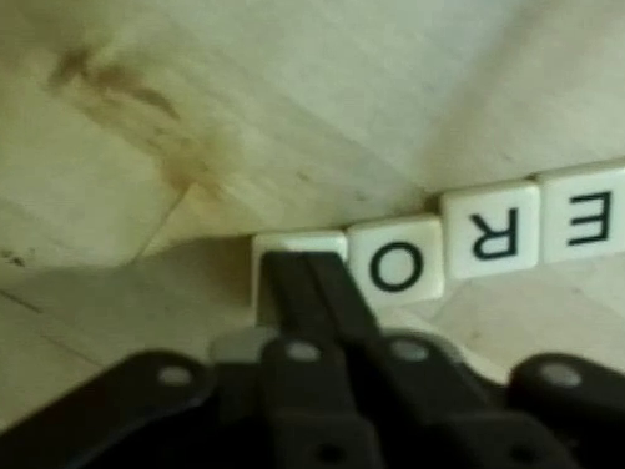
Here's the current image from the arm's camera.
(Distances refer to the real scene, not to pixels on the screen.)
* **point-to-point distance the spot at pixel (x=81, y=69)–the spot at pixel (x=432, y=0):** 6 cm.
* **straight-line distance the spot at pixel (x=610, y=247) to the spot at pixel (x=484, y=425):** 10 cm.
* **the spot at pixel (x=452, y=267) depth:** 19 cm.
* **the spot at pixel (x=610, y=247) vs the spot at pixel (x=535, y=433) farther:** The spot at pixel (x=610, y=247).
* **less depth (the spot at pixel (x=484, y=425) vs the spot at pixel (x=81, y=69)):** The spot at pixel (x=484, y=425).
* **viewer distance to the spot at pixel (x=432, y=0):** 17 cm.
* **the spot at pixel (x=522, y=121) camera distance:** 18 cm.
